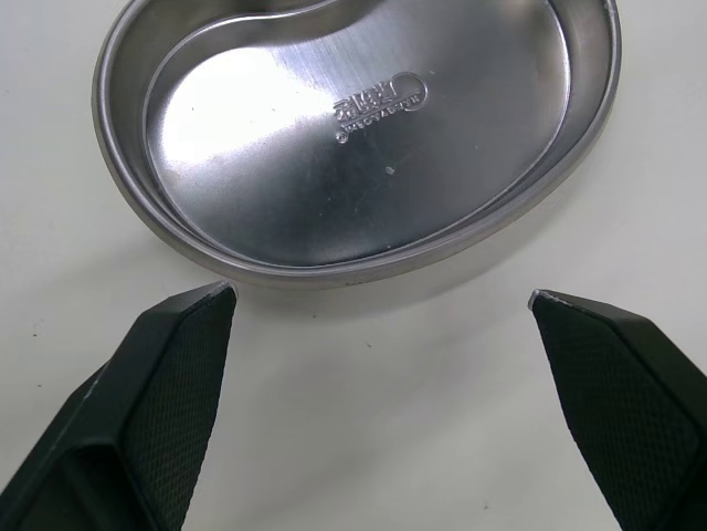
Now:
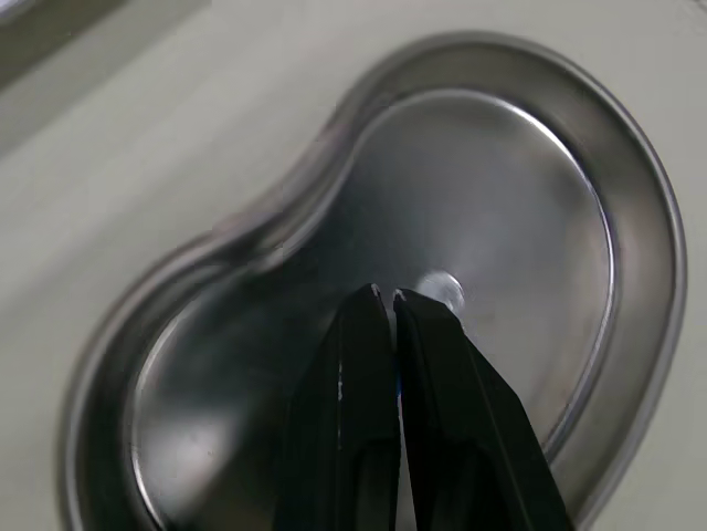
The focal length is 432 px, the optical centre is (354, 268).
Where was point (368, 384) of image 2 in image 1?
on the gripper
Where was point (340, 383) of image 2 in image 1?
on the gripper
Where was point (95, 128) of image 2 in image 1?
out of view
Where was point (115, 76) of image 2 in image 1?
out of view
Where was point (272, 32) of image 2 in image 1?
out of view
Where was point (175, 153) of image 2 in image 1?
out of view
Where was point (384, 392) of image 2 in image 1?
on the gripper
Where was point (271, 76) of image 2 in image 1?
out of view
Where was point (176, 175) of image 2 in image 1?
out of view
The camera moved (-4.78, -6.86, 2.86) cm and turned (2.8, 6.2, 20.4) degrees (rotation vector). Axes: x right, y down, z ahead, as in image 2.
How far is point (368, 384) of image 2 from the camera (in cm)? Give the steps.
Match in image 1: it moves with the camera, so can't triangulate
Estimated depth ~ 6.4 cm
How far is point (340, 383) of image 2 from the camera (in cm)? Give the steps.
Match in image 1: it moves with the camera, so can't triangulate
Estimated depth ~ 6.4 cm
